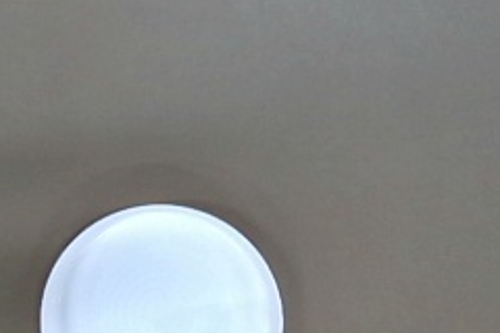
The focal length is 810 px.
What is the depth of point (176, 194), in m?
0.621
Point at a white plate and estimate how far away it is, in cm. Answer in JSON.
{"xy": [159, 288], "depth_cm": 62.5}
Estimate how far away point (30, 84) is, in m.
0.614
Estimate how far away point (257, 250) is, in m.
0.623
